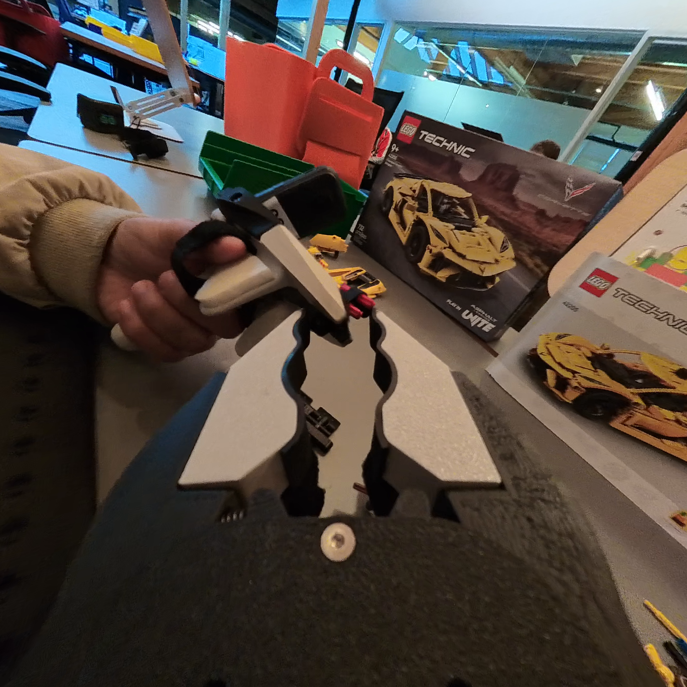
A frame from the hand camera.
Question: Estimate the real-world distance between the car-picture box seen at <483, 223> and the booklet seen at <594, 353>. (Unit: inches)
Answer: About 10.2 in, straight-line.

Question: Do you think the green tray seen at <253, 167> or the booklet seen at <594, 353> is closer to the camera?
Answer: Going with the booklet.

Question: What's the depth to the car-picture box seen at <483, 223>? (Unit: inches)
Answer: Somewhere near 18.5 in.

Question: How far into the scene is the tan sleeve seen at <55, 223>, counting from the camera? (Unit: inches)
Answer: The tan sleeve seen at <55, 223> sits about 7.5 in away.

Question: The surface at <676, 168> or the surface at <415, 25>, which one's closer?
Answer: Looks like the surface at <676, 168>.

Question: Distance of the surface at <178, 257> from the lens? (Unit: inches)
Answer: The surface at <178, 257> sits about 6.0 in away.

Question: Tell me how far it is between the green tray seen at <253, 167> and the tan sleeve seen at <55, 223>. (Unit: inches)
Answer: Somewhere around 13.8 in.

